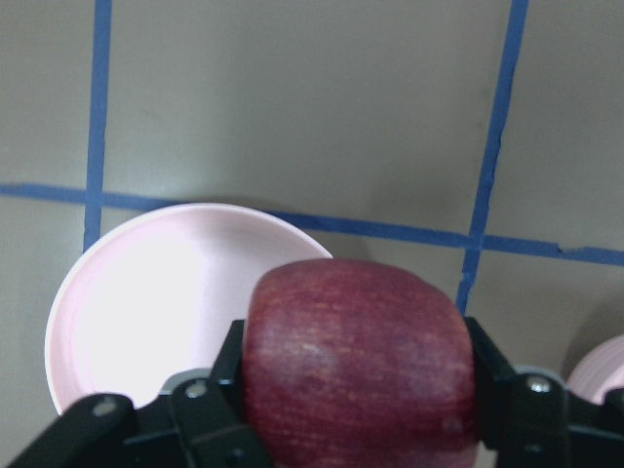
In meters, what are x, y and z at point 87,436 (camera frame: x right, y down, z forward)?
(-0.047, 0.041, 0.092)

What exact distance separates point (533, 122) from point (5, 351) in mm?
370

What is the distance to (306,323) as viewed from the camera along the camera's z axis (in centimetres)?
13.3

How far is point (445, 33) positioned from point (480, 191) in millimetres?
98

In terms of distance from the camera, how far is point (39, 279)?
29.1 centimetres

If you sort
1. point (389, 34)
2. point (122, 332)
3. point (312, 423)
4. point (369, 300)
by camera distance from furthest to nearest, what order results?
point (122, 332) > point (389, 34) > point (369, 300) > point (312, 423)

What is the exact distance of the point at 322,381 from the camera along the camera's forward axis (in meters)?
0.121

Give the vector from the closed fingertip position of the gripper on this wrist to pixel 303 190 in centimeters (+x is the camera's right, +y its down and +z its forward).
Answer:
(-2.2, -6.5, 12.5)

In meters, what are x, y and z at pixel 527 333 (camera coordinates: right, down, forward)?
(0.138, 0.068, 0.303)

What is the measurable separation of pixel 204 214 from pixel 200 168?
0.035 metres

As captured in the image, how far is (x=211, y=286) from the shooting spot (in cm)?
28.9

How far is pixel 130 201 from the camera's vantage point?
0.284 meters

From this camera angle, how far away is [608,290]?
0.981 feet

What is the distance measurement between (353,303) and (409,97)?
0.583ft

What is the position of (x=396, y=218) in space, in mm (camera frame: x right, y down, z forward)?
(48, -8, 288)

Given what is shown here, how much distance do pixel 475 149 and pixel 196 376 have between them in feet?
0.744

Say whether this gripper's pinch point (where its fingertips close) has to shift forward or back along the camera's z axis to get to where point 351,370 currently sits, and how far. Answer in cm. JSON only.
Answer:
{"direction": "back", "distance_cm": 3.6}

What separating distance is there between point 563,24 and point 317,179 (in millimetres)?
173

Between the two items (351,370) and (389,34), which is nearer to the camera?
(351,370)

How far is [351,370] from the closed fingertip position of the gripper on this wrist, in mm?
36

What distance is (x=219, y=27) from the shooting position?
268 mm

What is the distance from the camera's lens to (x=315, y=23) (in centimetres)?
26.9

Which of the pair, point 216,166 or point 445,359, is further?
point 216,166

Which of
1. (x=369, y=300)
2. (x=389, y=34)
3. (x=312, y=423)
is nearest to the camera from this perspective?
(x=312, y=423)

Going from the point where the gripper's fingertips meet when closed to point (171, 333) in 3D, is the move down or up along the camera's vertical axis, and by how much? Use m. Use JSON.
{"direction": "down", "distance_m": 0.027}

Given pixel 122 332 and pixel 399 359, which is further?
pixel 122 332

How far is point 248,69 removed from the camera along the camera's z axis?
0.272 meters
